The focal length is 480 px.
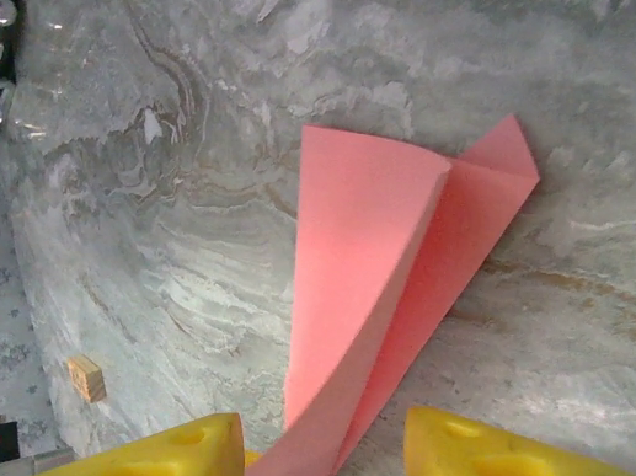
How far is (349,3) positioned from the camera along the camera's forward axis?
14.3cm

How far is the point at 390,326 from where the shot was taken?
142mm

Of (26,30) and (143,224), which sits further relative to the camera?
(26,30)

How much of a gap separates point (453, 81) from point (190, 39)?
0.138 meters

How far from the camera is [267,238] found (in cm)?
19.6

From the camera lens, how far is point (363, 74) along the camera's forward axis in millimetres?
143

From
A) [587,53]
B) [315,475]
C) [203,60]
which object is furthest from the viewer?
[203,60]

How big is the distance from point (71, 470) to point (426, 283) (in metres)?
0.095

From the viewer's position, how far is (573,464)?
2.64 inches

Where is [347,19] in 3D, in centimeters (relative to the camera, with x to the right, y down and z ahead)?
(0.9, -6.5, 14.4)

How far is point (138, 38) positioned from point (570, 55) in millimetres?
221

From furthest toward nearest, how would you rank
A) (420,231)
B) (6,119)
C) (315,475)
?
(6,119)
(315,475)
(420,231)

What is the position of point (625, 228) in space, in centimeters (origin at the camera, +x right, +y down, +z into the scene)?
(6.3, -0.2, 9.8)

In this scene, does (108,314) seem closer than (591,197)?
No

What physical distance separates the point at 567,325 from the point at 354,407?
0.074 m

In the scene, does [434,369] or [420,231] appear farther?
[434,369]

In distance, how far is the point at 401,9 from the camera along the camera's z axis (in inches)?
5.10

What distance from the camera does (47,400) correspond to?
695 millimetres

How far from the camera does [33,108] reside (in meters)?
0.444

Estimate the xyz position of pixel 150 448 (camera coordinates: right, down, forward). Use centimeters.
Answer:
(-2.6, 3.3, 7.4)

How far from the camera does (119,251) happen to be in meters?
0.335

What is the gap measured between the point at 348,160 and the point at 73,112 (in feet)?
0.947

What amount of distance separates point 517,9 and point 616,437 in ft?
0.323
